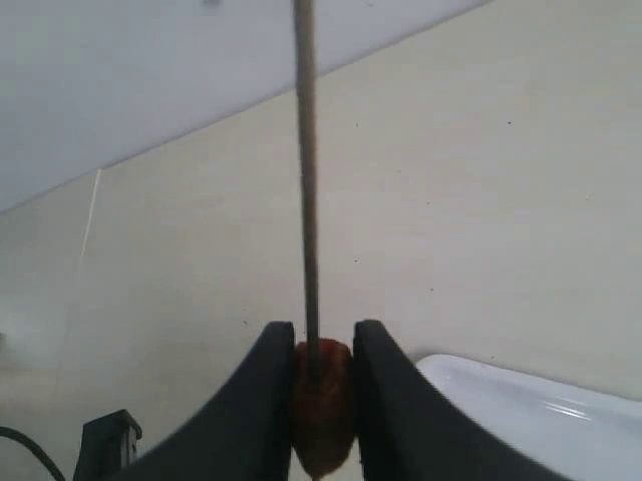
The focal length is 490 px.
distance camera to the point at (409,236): 34.8 cm
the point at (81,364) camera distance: 69.4 cm
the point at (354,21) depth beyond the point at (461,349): 9.2 cm
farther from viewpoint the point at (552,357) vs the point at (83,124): the point at (83,124)
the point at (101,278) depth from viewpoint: 71.3 cm
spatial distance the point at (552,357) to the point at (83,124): 60.4 cm
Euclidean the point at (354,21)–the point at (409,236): 17.8 cm
